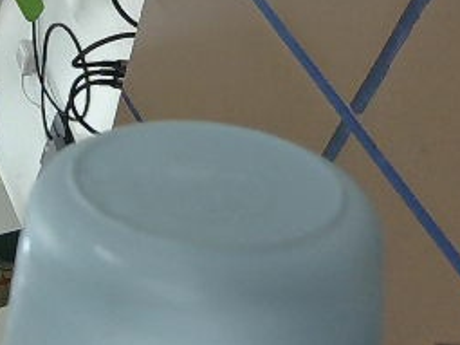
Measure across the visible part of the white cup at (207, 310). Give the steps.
Actual span ≈ 6.3 cm
Edges: (9, 310), (379, 310)
Apparent span = 379 - 9 = 370 px
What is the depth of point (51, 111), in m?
1.260
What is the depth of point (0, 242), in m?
1.172
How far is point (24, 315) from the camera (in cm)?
14.5
